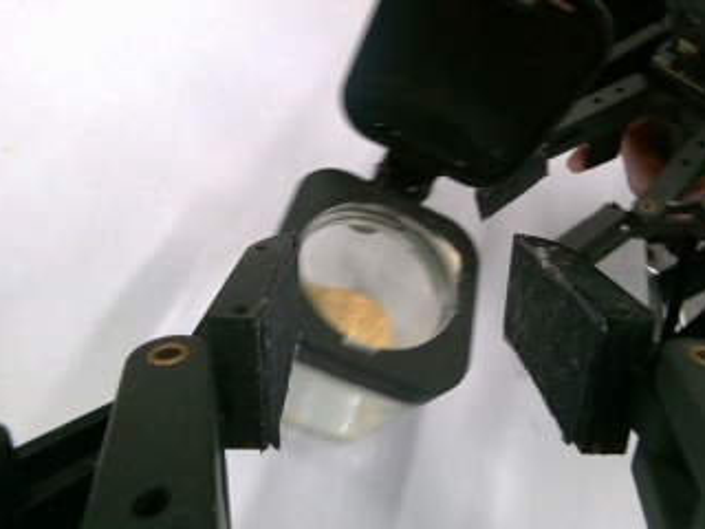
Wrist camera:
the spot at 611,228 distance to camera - 185 mm
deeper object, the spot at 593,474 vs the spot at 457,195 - the spot at 457,195
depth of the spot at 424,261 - 181 mm
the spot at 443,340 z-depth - 155 mm
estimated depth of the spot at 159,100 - 272 mm
